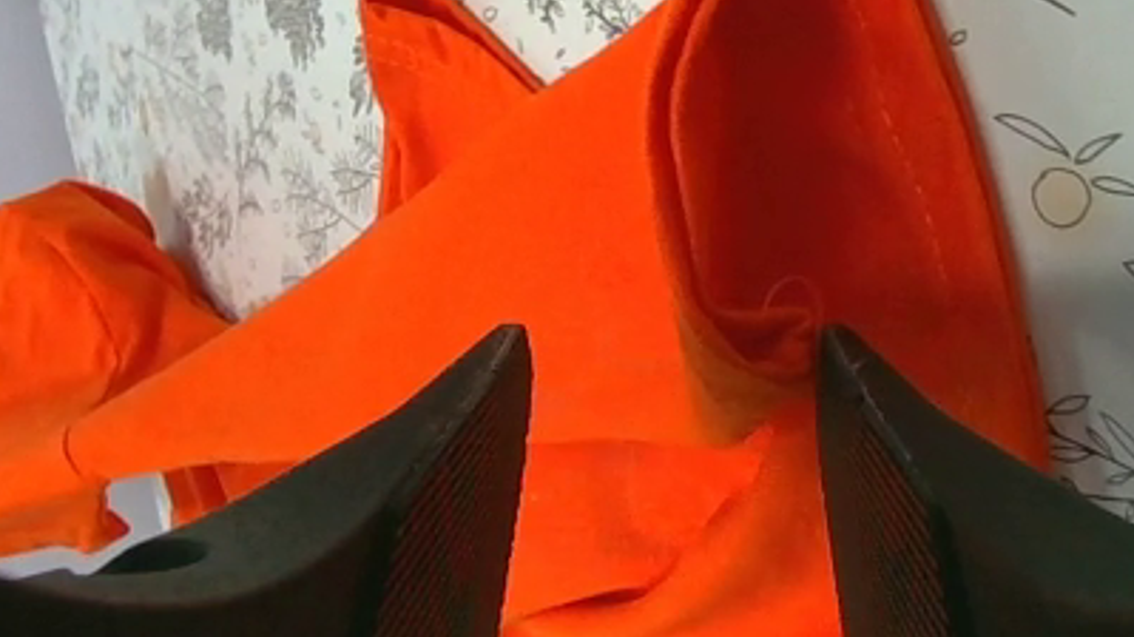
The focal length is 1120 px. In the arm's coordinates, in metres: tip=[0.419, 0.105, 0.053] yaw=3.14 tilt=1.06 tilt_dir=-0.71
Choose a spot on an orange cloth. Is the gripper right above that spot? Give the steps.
Orange cloth: pixel (757, 172)
Going straight down, the gripper lands at: (717, 336)
Gap right in the image ≈ -0.009 m (measured in the arm's xy plane; from this camera angle, the point appears right of the landing spot)
Gap up in the image ≈ 0.019 m
Image right, in the arm's axes = (cos(yaw), sin(yaw)) = (cos(3.14), sin(3.14)) = (-1.000, 0.002)
Image up, in the arm's axes = (-sin(yaw), cos(yaw)) = (-0.002, -1.000)
Move = gap right × image right + gap up × image up = -0.009 × (-1.000, 0.002) + 0.019 × (-0.002, -1.000) = (0.009, -0.019) m
New position = tip + move = (0.419, 0.105) + (0.009, -0.019) = (0.428, 0.086) m
Distance to move = √(0.009² + (-0.019)²) = 0.021 m
Lined up (within 0.02 m)? 0.021 ≥ 0.02, so no
